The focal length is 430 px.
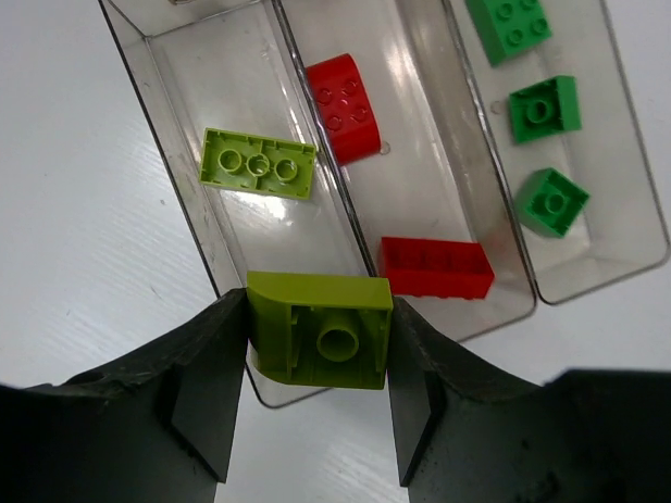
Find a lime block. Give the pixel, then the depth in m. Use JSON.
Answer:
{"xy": [319, 324], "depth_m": 0.139}

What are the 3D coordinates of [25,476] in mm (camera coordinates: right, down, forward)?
(-33, 24, 45)

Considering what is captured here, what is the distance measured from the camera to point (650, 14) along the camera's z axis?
28.1 centimetres

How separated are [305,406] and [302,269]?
9.2cm

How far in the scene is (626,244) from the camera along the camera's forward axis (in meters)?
0.263

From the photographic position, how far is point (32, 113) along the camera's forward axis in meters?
0.258

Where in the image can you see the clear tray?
(178, 172)

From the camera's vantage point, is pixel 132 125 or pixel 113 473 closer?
pixel 113 473

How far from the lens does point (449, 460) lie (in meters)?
0.064

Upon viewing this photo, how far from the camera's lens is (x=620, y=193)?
265 millimetres

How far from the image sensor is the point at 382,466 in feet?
0.953

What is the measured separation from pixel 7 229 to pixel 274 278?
8.77 inches

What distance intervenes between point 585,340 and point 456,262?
0.404 ft

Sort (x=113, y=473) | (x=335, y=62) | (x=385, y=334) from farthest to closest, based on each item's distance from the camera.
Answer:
1. (x=335, y=62)
2. (x=385, y=334)
3. (x=113, y=473)

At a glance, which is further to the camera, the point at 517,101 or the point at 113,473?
the point at 517,101

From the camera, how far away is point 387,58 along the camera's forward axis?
0.884ft

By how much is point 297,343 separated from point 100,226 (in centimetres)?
19.0

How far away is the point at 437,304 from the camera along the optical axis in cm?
28.3

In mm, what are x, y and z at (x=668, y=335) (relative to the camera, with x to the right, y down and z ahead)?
(235, 59, 299)
